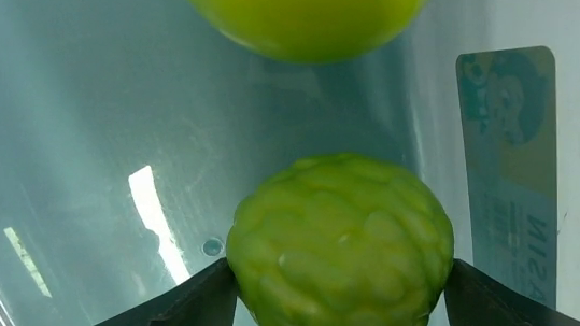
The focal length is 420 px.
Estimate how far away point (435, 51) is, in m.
0.163
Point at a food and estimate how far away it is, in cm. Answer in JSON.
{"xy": [341, 244], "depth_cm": 11.3}
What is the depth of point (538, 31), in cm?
16.7
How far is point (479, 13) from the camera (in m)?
0.162
